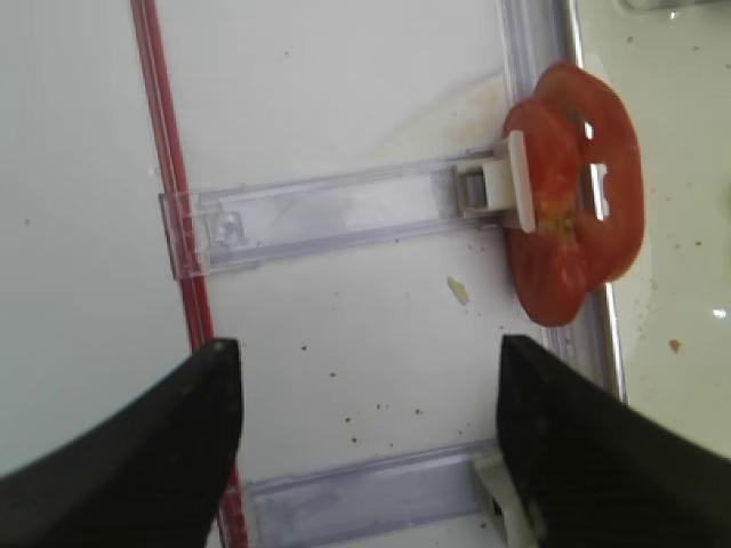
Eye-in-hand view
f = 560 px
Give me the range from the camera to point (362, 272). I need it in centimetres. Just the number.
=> 26.4
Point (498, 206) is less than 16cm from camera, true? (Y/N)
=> N
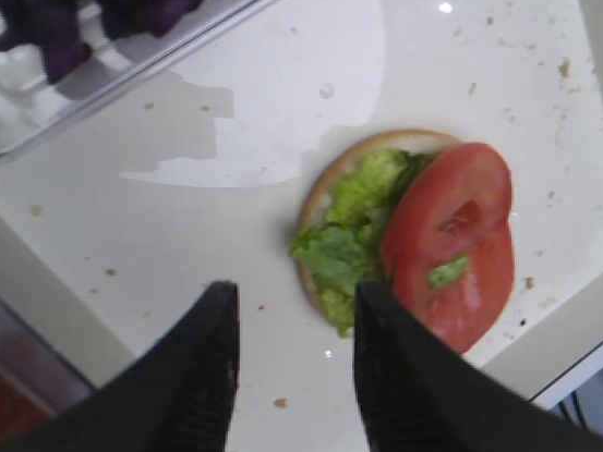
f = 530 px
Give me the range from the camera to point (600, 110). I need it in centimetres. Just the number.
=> 24.8
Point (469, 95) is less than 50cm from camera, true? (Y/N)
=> Y
